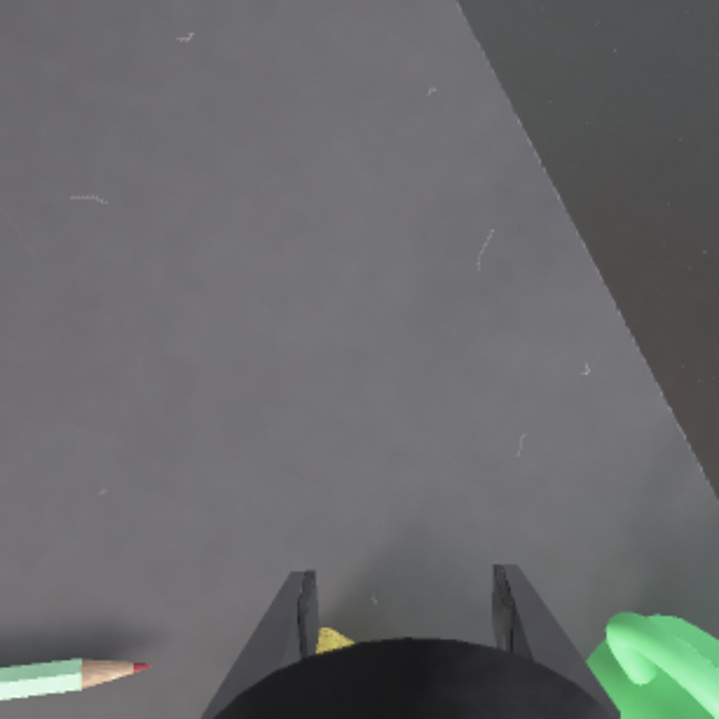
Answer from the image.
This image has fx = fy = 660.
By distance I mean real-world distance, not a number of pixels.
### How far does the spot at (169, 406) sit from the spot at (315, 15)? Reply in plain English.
A string stretched from the spot at (315, 15) to the spot at (169, 406) would measure 0.12 metres.

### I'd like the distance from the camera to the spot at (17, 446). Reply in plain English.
The picture puts the spot at (17, 446) at a depth of 0.18 metres.

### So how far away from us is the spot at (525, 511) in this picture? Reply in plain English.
From the viewpoint of this photo, the spot at (525, 511) is 0.22 metres away.

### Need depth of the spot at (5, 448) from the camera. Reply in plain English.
The distance from the camera to the spot at (5, 448) is 0.18 metres.

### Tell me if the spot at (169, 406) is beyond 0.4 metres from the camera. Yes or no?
no

